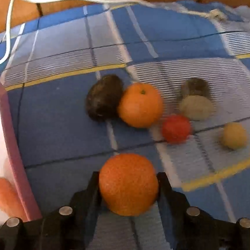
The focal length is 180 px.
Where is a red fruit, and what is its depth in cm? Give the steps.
Location: (176, 128)
Edges: (176, 114), (176, 144)
Span in pixels = 144 - 114 = 30 px
Actual span ≈ 2.5 cm
Depth = focal length × actual span / span in pixels = 180 × 2.5 / 30 = 15.0 cm
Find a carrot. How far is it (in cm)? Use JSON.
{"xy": [5, 195], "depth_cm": 10.4}
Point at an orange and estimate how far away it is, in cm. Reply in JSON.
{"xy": [128, 184], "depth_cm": 9.1}
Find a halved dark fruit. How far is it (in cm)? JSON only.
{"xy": [195, 98], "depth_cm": 14.6}
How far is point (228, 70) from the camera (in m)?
0.211
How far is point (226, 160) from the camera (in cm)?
14.6
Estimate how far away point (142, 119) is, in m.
0.147
